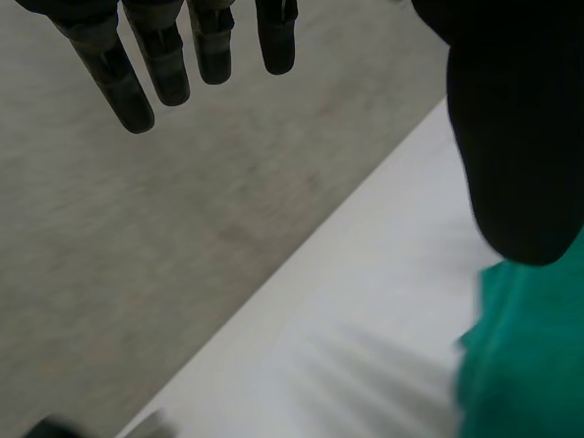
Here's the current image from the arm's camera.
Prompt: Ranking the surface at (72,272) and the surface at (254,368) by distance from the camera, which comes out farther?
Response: the surface at (72,272)

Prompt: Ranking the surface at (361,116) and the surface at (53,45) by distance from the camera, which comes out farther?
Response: the surface at (361,116)

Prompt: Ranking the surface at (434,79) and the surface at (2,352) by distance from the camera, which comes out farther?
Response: the surface at (434,79)

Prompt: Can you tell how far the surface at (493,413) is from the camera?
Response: approx. 22.5 centimetres

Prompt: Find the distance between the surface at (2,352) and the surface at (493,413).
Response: approx. 63.1 centimetres

